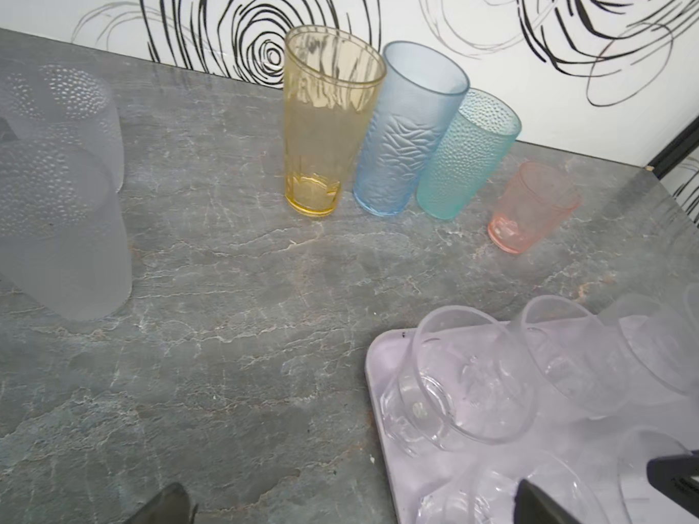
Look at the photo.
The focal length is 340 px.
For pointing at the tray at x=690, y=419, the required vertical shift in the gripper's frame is down.
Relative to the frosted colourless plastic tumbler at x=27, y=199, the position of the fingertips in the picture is lower.
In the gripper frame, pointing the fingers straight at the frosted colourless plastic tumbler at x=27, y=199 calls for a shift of 21 cm to the left and 4 cm up.
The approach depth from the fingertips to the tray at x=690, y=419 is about 20 cm.
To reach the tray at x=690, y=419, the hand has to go right.
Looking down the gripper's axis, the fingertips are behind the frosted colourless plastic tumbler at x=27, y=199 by 17 cm.
